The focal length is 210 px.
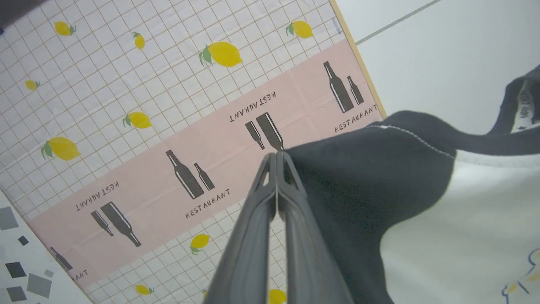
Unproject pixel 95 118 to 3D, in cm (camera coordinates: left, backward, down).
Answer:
(55.1, -64.8, -8.6)

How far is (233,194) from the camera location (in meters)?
0.73

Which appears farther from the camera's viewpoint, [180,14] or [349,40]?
[349,40]

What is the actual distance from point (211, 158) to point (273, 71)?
1.169ft

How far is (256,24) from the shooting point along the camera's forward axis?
2.174ft

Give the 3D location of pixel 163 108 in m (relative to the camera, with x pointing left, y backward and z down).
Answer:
(0.337, -0.666, -0.117)

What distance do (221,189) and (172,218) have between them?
0.20 metres

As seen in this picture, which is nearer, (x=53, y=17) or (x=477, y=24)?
(x=53, y=17)

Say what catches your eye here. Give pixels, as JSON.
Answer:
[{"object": "black shoulder", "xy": [358, 169]}]

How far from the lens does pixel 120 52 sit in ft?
2.07

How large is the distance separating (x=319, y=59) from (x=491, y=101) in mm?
1023

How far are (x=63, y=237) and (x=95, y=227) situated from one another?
0.407 feet

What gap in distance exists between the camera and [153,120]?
0.67 metres

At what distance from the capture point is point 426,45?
0.94 meters

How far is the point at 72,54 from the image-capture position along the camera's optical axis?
616 millimetres

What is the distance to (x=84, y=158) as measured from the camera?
65.8cm

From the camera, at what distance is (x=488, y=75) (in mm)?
987

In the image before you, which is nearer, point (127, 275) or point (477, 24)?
point (127, 275)
